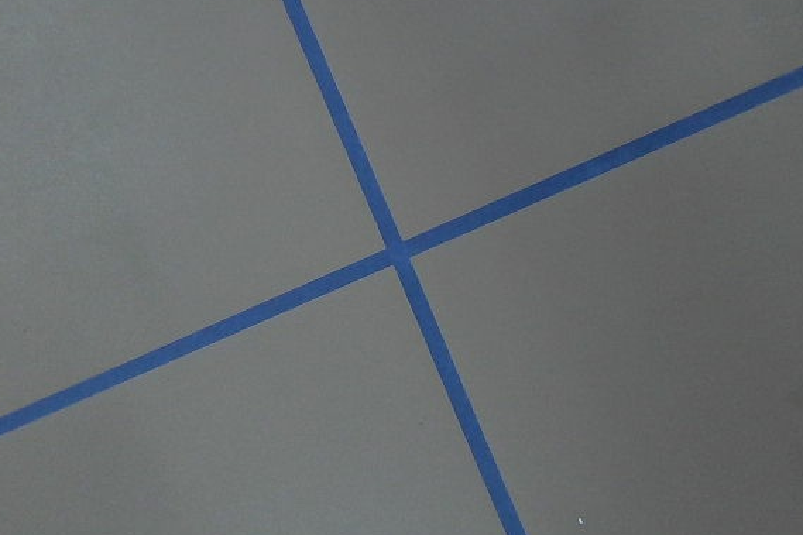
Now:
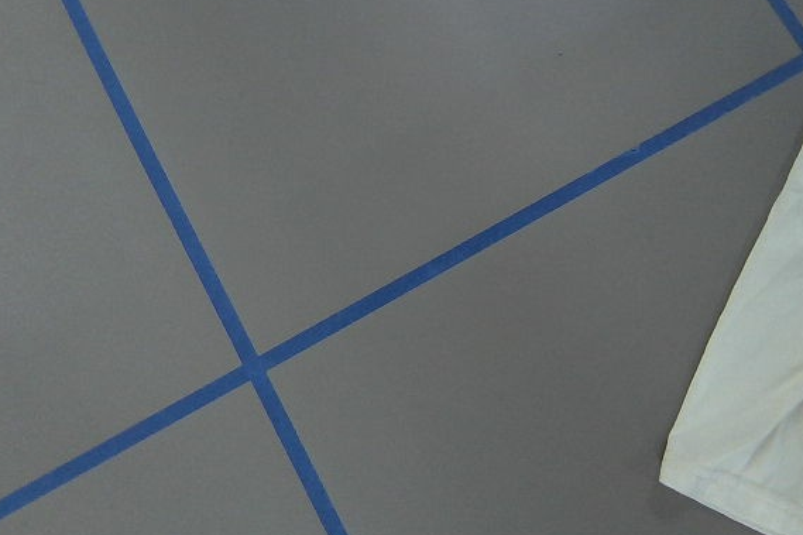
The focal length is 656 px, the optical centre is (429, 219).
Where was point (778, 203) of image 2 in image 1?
out of view
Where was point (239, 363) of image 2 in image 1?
[383, 246]
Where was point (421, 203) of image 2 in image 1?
[589, 94]
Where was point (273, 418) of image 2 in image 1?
[414, 305]
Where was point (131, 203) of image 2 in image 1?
[282, 72]
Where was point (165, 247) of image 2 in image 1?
[315, 120]
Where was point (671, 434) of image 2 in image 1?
out of view
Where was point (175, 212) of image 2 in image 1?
[326, 84]
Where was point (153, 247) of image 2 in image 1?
[302, 119]
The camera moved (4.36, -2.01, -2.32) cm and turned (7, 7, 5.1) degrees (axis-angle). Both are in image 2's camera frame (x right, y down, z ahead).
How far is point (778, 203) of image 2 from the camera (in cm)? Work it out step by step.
Same point in image 1: out of view, so can't triangulate
Estimated depth ≈ 40.0 cm
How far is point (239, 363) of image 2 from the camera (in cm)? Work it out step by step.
Same point in image 1: (383, 246)
Lens distortion: small
With the camera's turn undone = (383, 246) rotated by (-7, -7, -5.1) degrees = (307, 336)
Shift in x = 307 − 239 = 68 px
Pixels from centre = 307 − 429 = -122 px
Depth = (focal length × move right − pixels from centre × move ahead) ÷ shift = (656 × 4.36 − (-122) × (-2.32)) ÷ 68 = (2860.16 − 283.04) ÷ 68 = 2577.12 ÷ 68 = 37.9 cm
